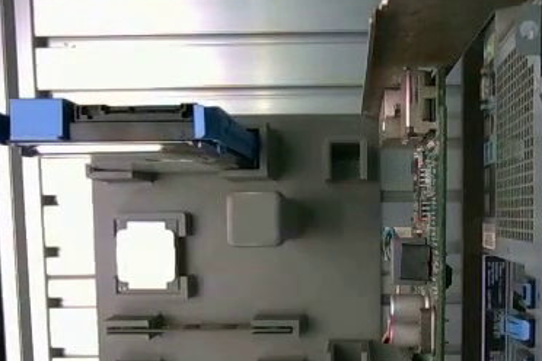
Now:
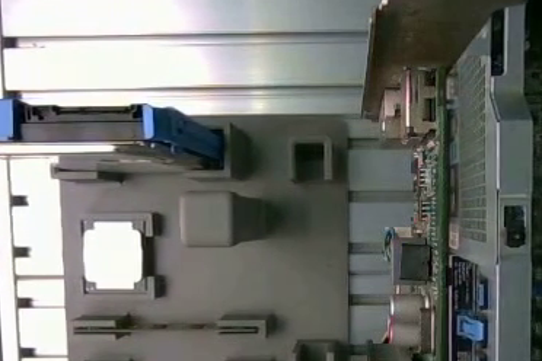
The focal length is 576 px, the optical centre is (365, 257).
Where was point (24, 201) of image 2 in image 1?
[54, 201]
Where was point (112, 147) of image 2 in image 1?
[160, 147]
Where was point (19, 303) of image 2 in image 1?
[50, 303]
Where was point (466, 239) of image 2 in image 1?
[506, 239]
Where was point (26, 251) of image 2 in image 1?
[57, 250]
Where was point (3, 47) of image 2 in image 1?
[35, 46]
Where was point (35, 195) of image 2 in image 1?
[66, 195]
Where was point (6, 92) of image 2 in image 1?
[38, 91]
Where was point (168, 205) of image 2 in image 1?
[200, 205]
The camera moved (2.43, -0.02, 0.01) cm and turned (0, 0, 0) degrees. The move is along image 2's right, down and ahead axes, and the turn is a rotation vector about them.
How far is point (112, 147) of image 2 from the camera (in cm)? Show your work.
Match in image 1: (160, 147)
Lens distortion: small
Corrected for the turn = (160, 147) rotated by (0, 0, 0) degrees = (160, 147)
Parallax in x = 160 − 112 = 48 px
Pixels from centre = 160 − 365 = -205 px
Depth = (focal length × move right − pixels from centre × move ahead) ÷ parallax = (576 × 2.43 − (-205) × 0.01) ÷ 48 = (1399.68 − (-2.05)) ÷ 48 = 1401.73 ÷ 48 = 29.2 cm
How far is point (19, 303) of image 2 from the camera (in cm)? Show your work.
Match in image 1: (50, 303)
Lens distortion: small
Corrected for the turn = (50, 303) rotated by (0, 0, 0) degrees = (50, 303)
Parallax in x = 50 − 19 = 31 px
Pixels from centre = 50 − 365 = -315 px
Depth = (focal length × move right − pixels from centre × move ahead) ÷ parallax = (576 × 2.43 − (-315) × 0.01) ÷ 31 = (1399.68 − (-3.15)) ÷ 31 = 1402.83 ÷ 31 = 45.3 cm
